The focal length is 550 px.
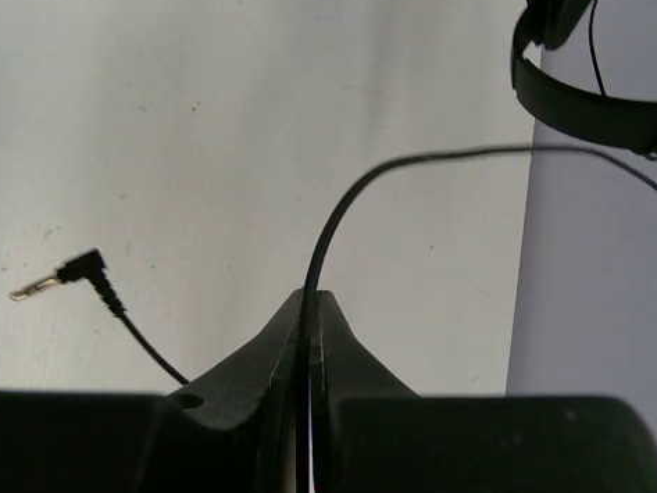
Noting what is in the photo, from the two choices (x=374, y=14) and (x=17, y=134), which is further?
(x=374, y=14)

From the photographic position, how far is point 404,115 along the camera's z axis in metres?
0.563

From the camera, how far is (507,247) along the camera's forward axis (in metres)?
0.676

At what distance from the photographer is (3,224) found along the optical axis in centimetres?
34.7

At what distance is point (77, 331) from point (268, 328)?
1.017ft

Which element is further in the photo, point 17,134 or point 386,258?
point 386,258

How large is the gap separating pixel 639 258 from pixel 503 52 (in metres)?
0.293

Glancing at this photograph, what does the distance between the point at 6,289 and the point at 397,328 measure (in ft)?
1.166

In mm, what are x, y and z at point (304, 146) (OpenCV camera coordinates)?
(-21, -90, 488)

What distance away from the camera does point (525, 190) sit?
697 millimetres

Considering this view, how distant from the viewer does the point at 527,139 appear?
696 mm

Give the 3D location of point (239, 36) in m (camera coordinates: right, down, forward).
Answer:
(-0.073, -0.173, 0.446)

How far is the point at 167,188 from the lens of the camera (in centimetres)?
41.2

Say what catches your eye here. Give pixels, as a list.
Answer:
- cord (349,200)

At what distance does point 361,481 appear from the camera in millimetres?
31

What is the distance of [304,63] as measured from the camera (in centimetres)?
48.6

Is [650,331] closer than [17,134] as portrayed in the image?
No

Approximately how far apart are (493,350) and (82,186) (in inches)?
19.62
